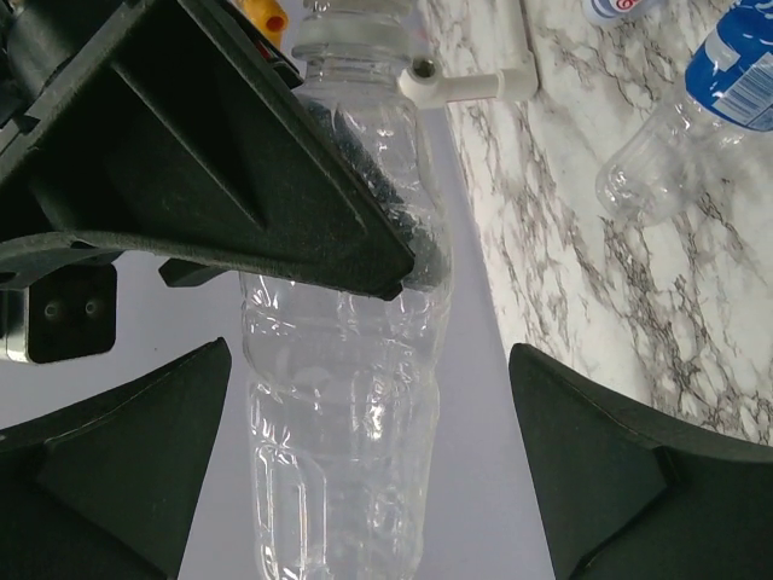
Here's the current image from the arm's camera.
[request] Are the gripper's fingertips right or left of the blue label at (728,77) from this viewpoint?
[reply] left
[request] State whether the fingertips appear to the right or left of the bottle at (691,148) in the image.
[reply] left
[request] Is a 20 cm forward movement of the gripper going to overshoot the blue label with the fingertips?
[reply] yes
